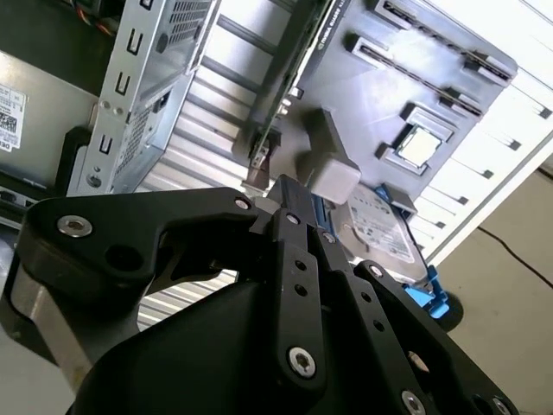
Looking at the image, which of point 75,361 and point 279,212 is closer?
point 75,361

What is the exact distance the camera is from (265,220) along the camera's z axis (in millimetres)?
123

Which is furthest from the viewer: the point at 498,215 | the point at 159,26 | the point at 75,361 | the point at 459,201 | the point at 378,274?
the point at 498,215

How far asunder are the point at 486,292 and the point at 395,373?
1840 mm

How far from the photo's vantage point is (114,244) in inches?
2.78

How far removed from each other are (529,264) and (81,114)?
1.808 metres

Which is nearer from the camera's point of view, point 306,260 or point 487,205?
point 306,260

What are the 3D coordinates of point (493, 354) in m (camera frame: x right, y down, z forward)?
(1.196, 0.811, 1.853)

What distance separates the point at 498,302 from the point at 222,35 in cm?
182.9

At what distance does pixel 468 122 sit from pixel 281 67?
200 mm

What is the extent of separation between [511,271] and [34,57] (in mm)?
1822

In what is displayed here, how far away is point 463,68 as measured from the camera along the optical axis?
0.320 metres

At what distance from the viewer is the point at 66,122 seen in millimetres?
201

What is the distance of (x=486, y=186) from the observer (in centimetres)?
39.5

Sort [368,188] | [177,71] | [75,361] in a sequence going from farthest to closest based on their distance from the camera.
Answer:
[368,188] > [177,71] > [75,361]

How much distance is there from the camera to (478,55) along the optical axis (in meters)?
0.305

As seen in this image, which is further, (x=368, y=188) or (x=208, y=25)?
(x=368, y=188)

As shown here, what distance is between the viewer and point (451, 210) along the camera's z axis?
1.357ft

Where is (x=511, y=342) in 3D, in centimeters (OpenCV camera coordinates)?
(125.4, 72.1, 179.4)

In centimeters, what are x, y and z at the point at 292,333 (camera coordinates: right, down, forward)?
(0.3, 2.5, 6.7)

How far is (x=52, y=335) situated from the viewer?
66 millimetres

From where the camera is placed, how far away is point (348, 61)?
0.319 meters

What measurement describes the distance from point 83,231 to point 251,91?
299 millimetres
